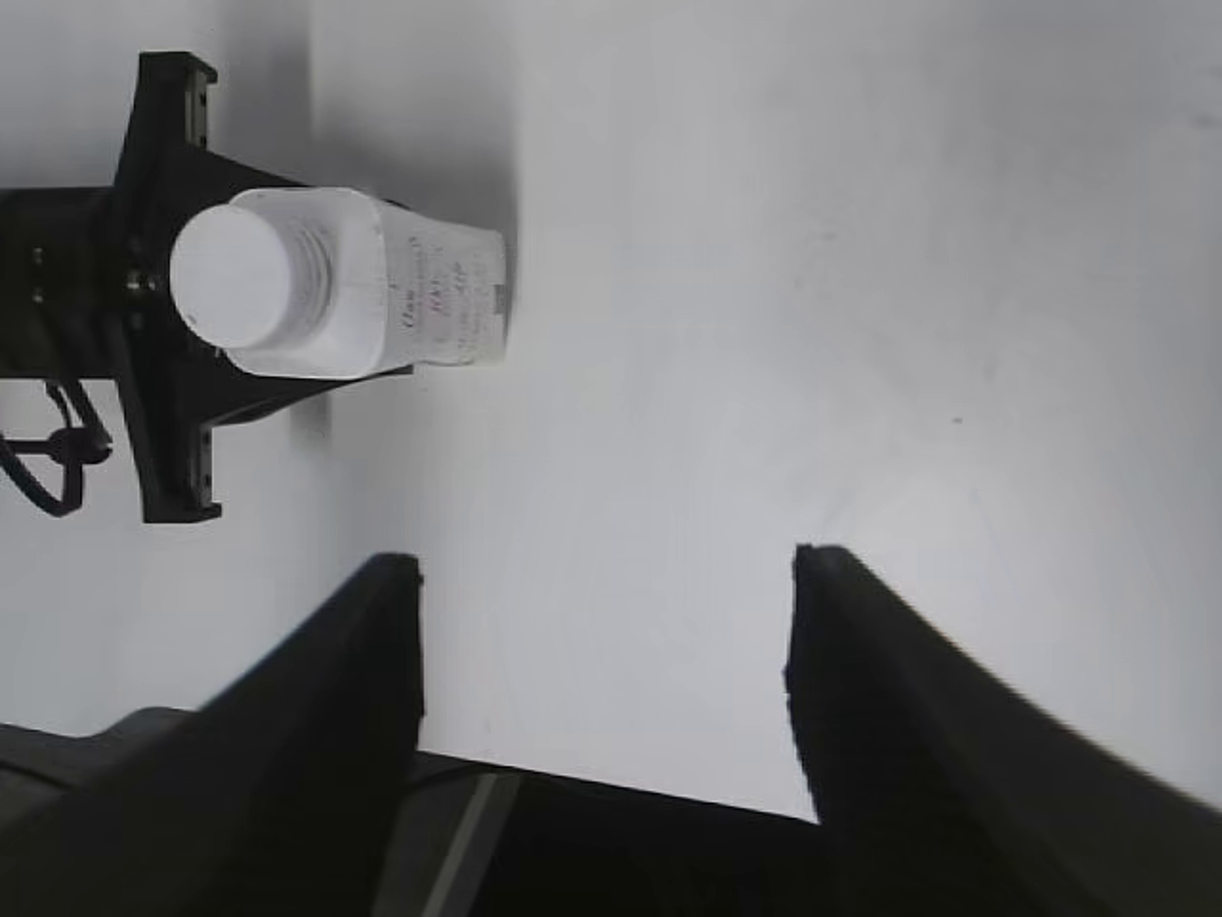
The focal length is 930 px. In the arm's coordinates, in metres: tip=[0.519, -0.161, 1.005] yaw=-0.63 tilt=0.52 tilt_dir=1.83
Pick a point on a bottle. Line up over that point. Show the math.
Bottle: pixel (373, 287)
Where the gripper would land: (854, 432)
Error right in the picture ≈ -0.135 m
Error up in the picture ≈ 0.049 m
Picture right, in the arm's axes = (cos(yaw), sin(yaw)) = (cos(-0.63), sin(-0.63)) = (0.808, -0.589)
Picture up, in the arm's axes = (-sin(yaw), cos(yaw)) = (0.589, 0.808)
Move = error right * picture right + error up * picture up = -0.135 * (0.808, -0.589) + 0.049 * (0.589, 0.808) = (-0.080, 0.119) m
Goal = tip + move = (0.519, -0.161) + (-0.080, 0.119) = (0.439, -0.042) m
Distance to move = sqrt((-0.080)^2 + 0.119^2) = 0.143 m
Lined up before the move (within 0.02 m)? 0.143 >= 0.02, so no
